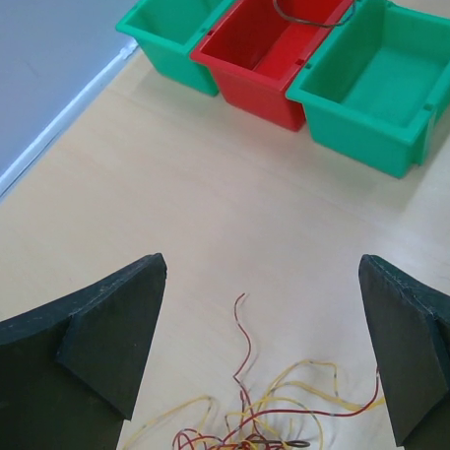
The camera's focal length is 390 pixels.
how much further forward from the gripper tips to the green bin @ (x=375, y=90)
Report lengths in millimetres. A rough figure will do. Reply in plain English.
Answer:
About 281mm along the axis.
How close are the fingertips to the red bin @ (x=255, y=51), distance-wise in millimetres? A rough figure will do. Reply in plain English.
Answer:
The gap is 366mm.
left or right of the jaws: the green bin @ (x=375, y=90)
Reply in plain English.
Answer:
Right, as far as I can tell.
